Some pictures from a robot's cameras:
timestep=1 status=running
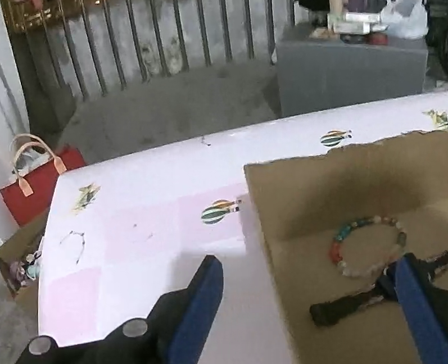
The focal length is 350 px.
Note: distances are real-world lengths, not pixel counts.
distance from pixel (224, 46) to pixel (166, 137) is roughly 91.7cm
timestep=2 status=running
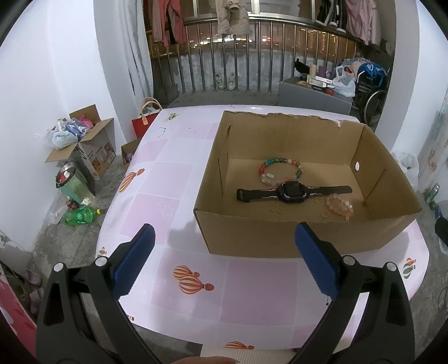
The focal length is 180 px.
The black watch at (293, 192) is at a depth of 28.8cm.
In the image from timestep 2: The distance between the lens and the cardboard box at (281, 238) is 17.3cm.
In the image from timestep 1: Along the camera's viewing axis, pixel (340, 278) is 32.6cm out.
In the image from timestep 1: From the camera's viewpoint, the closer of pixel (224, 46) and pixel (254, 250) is pixel (254, 250).
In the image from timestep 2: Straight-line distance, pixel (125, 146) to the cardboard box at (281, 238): 126.0cm.
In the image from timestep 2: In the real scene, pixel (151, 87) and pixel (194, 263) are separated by 138.6cm, point to point.
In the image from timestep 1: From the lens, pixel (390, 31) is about 108.5cm away.
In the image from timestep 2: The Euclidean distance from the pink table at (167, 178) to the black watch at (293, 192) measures 24.3cm.
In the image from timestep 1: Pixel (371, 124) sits 53.1cm from the camera.
